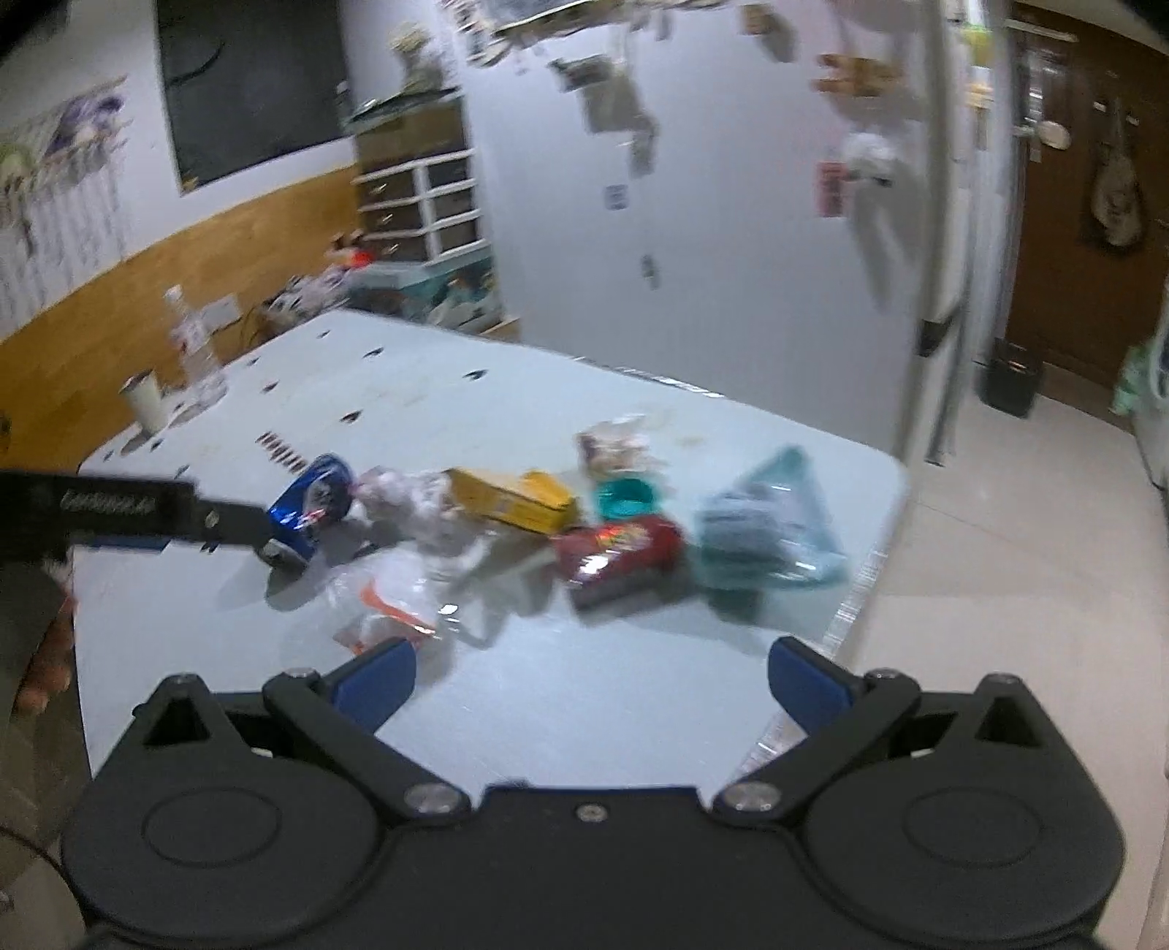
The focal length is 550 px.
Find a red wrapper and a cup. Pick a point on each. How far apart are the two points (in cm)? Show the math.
Red wrapper: pixel (606, 562), depth: about 36.0 cm
Cup: pixel (139, 390), depth: about 69.5 cm
Difference across the image: about 85.4 cm
Depth difference = 69.5 - 36.0 = 33.5 cm
Total distance = sqrt(difference across the image^2 + depth difference^2) = sqrt(85.4^2 + 33.5^2) = 91.7 cm
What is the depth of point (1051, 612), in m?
1.07
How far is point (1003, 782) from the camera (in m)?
0.05
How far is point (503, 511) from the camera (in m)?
0.37
